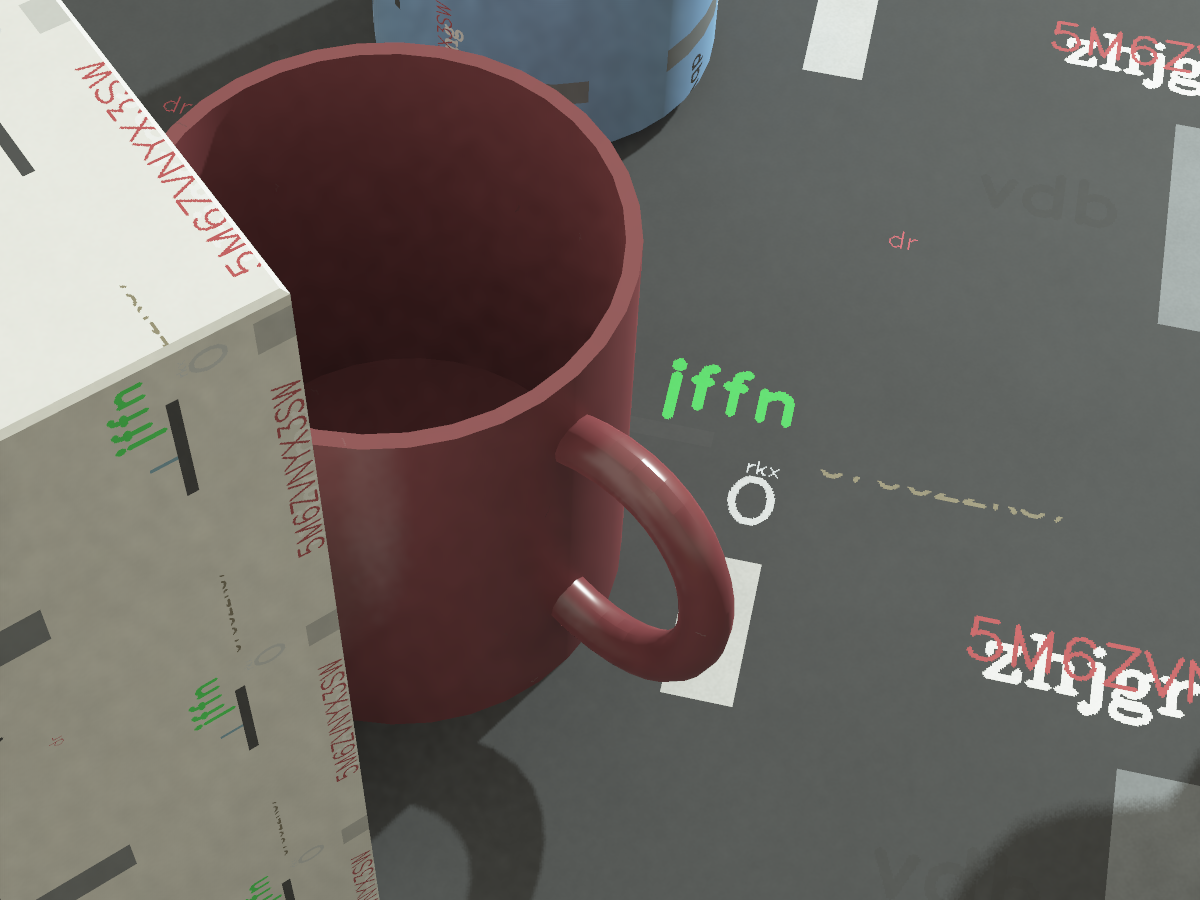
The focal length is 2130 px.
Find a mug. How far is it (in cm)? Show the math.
Position in the image: (448, 315)
Edges: (362, 43), (560, 663)
Size in pixels = √((560 − 362)² + (663 − 43)²) = 651 px
Physical size ≈ 13.0 cm
Depth = focal length × physical size ÷ size in pixels = 2130 × 13.0 ÷ 651 = 42.5 cm
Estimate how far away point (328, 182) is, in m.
0.42
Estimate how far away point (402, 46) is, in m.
0.40
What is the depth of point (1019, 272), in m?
0.50
